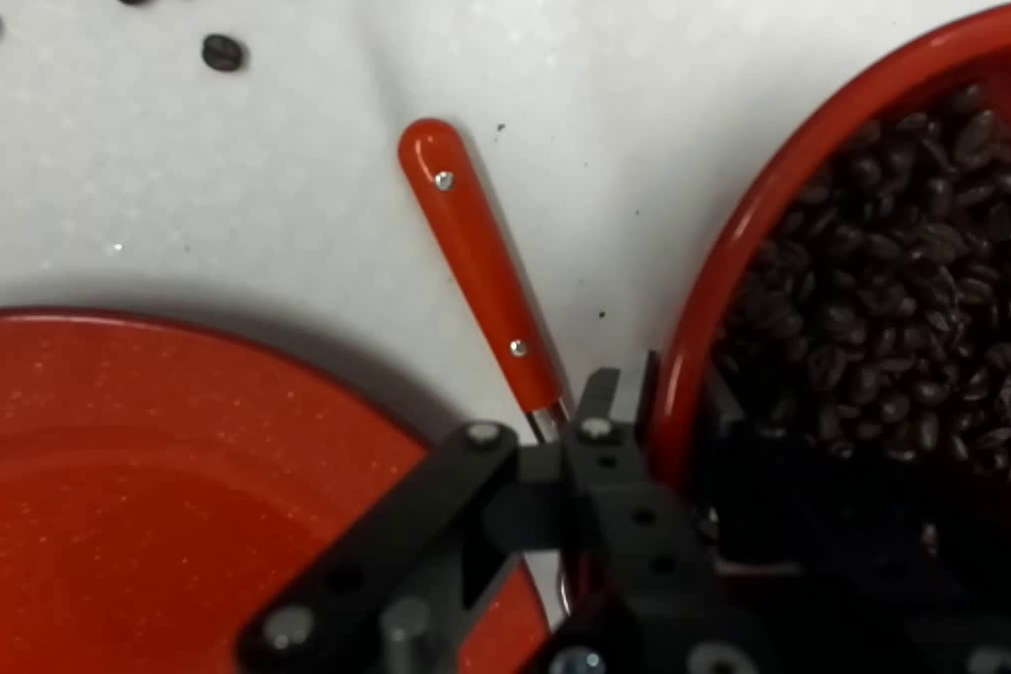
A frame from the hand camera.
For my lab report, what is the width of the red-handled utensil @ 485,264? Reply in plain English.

The real width of the red-handled utensil @ 485,264 is roughly 16mm.

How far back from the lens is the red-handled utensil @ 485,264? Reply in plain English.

Seen from the camera, the red-handled utensil @ 485,264 lies at a depth of 198mm.

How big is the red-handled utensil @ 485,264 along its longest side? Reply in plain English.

The object referred to as the red-handled utensil @ 485,264 is roughly 86mm long.

